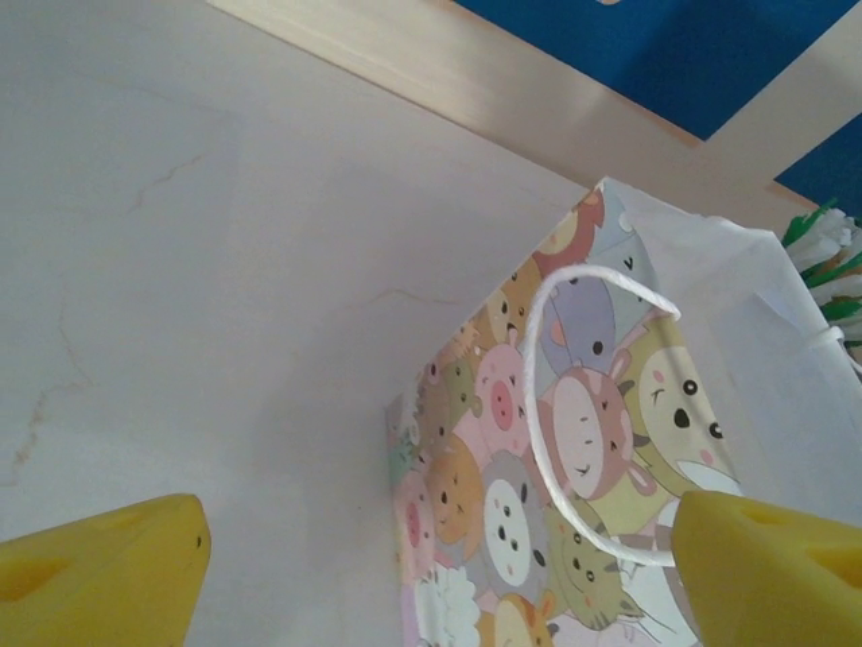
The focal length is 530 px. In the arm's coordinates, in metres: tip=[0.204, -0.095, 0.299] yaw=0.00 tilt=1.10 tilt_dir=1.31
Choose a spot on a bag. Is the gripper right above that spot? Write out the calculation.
Bag: pixel (593, 445)
Going straight down, the gripper lands at: (220, 630)
Error right in the picture ≈ 0.106 m
Error up in the picture ≈ 0.056 m
Picture right, in the arm's axes = (cos(yaw), sin(yaw)) = (cos(0.00), sin(0.00)) = (1.000, 0.000)
Picture up, in the arm's axes = (-sin(yaw), cos(yaw)) = (0.000, 1.000)
Move = error right * picture right + error up * picture up = 0.106 * (1.000, 0.000) + 0.056 * (0.000, 1.000) = (0.106, 0.056) m
New position = tip + move = (0.204, -0.095) + (0.106, 0.056) = (0.310, -0.039) m
Length of the move = sqrt(0.106^2 + 0.056^2) = 0.120 m
Lined up (within 0.02 m)? 0.120 >= 0.02, so no
